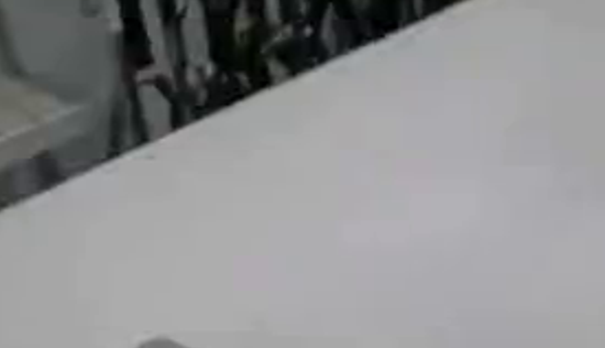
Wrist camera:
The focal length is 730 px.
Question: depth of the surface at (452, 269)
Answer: 41.4 cm

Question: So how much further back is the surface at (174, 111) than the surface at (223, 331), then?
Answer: 86.3 cm

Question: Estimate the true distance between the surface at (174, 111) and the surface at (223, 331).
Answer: 90.3 cm

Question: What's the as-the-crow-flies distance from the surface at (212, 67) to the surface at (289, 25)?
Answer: 24.7 cm

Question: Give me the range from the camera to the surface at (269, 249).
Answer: 45.7 cm

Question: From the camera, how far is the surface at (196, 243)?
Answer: 47.9 cm

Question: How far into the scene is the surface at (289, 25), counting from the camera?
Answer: 139.6 cm

